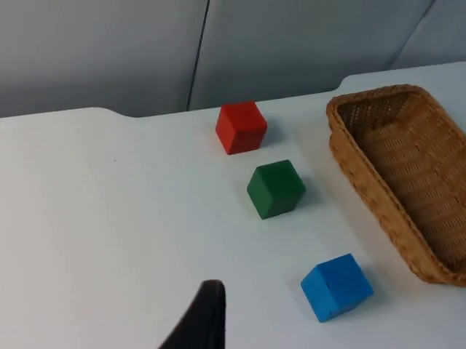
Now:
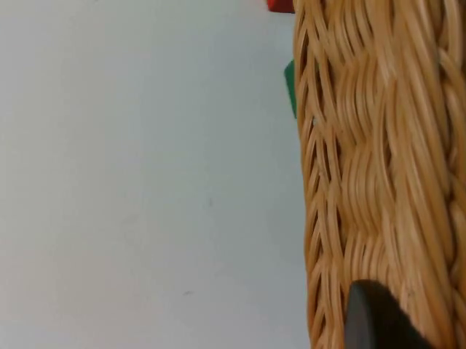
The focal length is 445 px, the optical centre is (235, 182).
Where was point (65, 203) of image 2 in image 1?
[132, 311]
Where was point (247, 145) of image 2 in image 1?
[244, 242]
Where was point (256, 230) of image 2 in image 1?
[266, 299]
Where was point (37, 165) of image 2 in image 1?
[109, 290]
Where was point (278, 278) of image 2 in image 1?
[290, 329]
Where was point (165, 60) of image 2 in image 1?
[175, 202]
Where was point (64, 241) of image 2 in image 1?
[137, 337]
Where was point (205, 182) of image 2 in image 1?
[221, 274]
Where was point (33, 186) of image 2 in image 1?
[109, 305]
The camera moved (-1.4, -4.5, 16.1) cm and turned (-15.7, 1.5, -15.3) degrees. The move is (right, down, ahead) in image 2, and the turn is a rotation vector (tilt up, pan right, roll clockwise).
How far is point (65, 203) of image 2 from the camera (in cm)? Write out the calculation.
Same point in image 1: (132, 311)
Lens distortion: small
Without the rotation = (132, 311) rotated by (15.7, -1.5, 15.3) degrees = (109, 155)
Shift in y = 155 - 203 = -48 px
Pixels from centre = 155 - 182 = -27 px
Depth = (focal length * move down - pixels from centre * move ahead) / shift = (445 * (-4.5) - (-27) * 16.1) / (-48) = (-2002.5 - (-434.7)) / (-48) = -1567.8 / (-48) = 32.7 cm
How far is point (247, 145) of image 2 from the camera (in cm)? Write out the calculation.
Same point in image 1: (244, 242)
Lens distortion: small
Without the rotation = (244, 242) rotated by (15.7, -1.5, 15.3) degrees = (233, 119)
Shift in y = 119 - 145 = -26 px
Pixels from centre = 119 - 182 = -63 px
Depth = (focal length * move down - pixels from centre * move ahead) / shift = (445 * (-4.5) - (-63) * 16.1) / (-26) = (-2002.5 - (-1014.3)) / (-26) = -988.2 / (-26) = 38.0 cm
